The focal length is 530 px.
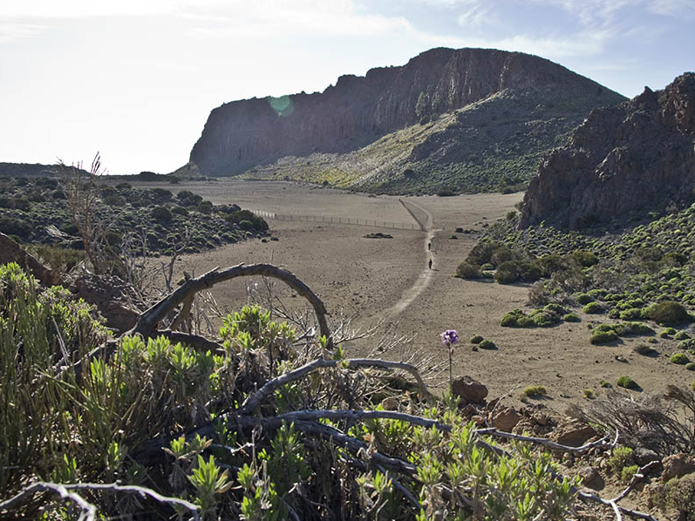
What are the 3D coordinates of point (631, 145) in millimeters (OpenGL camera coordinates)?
(18989, 7723, -34003)

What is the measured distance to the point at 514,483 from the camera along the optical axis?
5.68 ft

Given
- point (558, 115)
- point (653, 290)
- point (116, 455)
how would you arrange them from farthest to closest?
point (558, 115), point (653, 290), point (116, 455)

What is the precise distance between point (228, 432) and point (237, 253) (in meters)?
32.0

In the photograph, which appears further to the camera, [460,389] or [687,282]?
[687,282]

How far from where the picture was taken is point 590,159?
3616 cm

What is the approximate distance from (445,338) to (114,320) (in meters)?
4.03

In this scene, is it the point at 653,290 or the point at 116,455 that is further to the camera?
the point at 653,290

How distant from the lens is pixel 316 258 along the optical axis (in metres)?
33.1

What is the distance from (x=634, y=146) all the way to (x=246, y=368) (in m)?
37.6

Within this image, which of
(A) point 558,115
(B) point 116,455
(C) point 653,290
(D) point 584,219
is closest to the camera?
(B) point 116,455

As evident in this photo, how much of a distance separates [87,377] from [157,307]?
1.20m

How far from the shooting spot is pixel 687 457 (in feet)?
17.7

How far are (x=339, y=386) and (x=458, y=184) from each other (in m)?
68.7

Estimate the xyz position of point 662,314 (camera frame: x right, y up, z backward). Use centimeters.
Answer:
(1074, -183, -1725)

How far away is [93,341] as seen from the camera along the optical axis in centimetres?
309

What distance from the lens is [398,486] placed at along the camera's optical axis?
6.31ft

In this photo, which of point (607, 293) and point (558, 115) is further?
point (558, 115)

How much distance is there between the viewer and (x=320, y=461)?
2153mm

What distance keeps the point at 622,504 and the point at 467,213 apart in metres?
46.8

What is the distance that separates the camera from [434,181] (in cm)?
7329

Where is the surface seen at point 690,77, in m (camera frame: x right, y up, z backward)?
(22.42, 11.96, -33.02)

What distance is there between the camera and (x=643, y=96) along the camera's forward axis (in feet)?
116
